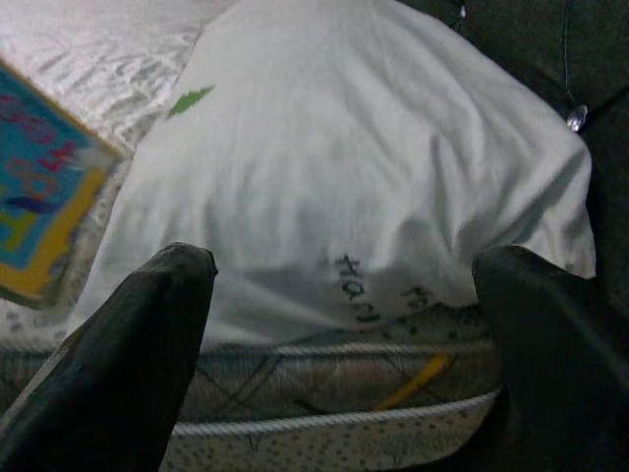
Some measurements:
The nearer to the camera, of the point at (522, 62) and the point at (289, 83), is the point at (289, 83).
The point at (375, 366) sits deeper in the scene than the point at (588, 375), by 10in.
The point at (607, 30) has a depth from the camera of 10in.
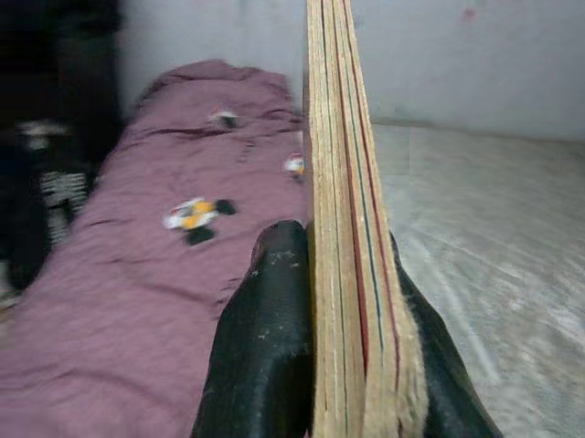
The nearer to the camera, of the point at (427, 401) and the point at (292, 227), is the point at (427, 401).
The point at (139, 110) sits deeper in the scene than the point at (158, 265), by 17in.
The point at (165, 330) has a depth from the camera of 19in.
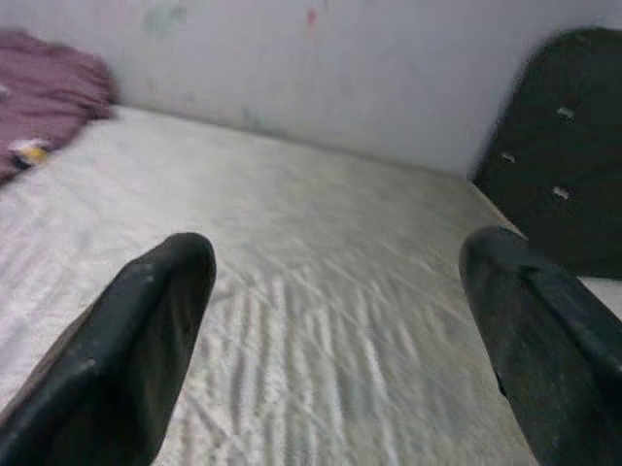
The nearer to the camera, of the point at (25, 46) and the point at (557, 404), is the point at (557, 404).
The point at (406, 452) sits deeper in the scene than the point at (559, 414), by 16in.
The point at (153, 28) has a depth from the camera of 45in.
